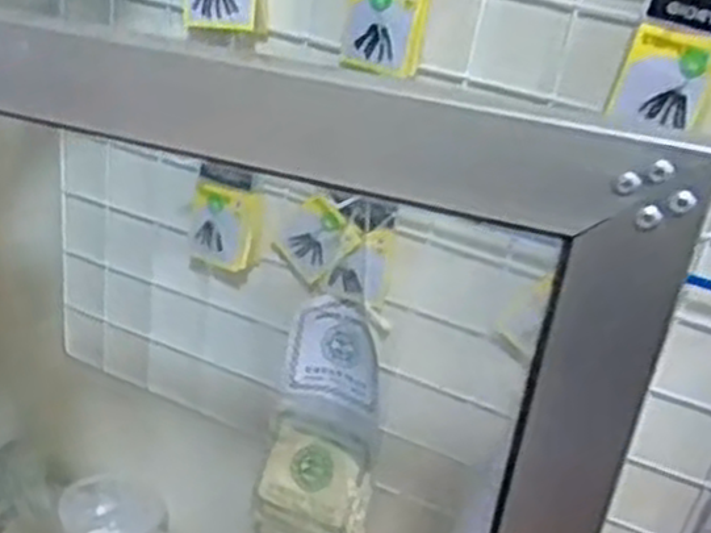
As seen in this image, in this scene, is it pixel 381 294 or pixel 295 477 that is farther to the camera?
pixel 295 477

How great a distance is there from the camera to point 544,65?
0.66 metres

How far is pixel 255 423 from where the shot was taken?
0.87 m

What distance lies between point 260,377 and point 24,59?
22.14 inches

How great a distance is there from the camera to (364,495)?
82.2 centimetres

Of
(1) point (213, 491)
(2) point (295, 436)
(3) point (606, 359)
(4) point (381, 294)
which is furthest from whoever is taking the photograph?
(1) point (213, 491)

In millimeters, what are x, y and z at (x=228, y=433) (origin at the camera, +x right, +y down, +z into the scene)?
(-114, 150, 897)

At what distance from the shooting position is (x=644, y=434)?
738 millimetres

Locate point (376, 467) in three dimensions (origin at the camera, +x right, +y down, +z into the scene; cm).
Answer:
(1.7, 16.5, 82.9)

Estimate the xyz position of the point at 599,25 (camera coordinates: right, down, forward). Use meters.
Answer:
(0.141, -0.139, 0.641)

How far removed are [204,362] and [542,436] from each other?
602mm

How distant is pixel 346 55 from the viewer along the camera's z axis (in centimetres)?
70.0

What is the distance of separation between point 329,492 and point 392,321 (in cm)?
16.2

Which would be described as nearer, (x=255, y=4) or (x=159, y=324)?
(x=255, y=4)

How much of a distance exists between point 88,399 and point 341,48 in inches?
17.21

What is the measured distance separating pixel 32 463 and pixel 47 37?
2.260ft

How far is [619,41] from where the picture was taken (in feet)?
2.08

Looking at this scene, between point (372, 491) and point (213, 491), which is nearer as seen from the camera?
point (372, 491)

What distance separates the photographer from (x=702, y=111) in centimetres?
62.4

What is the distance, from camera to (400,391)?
2.607 feet

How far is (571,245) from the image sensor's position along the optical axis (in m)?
0.28

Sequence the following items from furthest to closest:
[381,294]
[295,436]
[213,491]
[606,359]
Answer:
[213,491], [295,436], [381,294], [606,359]

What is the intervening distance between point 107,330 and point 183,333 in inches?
3.30
